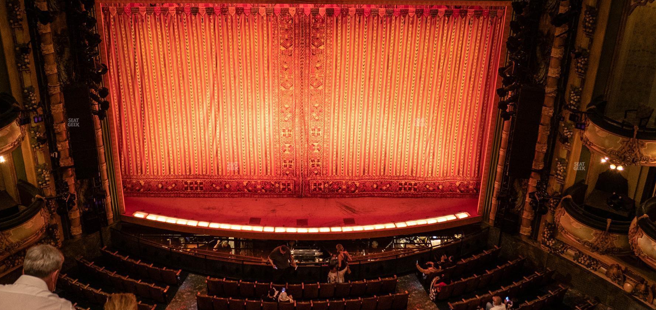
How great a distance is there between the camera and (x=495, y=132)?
11.7 m

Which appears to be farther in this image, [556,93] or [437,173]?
[437,173]

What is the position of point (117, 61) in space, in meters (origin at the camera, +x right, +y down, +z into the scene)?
(-4.46, -1.99, 11.54)

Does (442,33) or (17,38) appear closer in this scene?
(17,38)

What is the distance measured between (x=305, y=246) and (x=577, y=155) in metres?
5.70

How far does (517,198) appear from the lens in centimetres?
1156

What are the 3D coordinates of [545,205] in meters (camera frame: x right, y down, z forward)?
(4.29, 1.00, 10.97)

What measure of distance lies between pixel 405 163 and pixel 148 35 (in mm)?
6410

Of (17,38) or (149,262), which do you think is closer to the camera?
(17,38)

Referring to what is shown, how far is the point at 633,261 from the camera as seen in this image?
10149 millimetres

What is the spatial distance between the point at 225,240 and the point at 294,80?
12.4 feet

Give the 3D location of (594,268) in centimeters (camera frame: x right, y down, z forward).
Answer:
(505, 215, 1061)

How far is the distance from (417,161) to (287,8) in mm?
4681

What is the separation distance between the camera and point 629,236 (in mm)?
9100

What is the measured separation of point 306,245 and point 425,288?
2611 mm

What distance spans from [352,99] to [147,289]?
5.78 m

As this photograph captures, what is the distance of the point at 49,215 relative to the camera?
10.6 metres

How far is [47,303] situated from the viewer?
2.98m

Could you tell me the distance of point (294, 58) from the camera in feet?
38.7

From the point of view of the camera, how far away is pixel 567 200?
995 cm

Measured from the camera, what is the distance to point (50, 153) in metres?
10.5
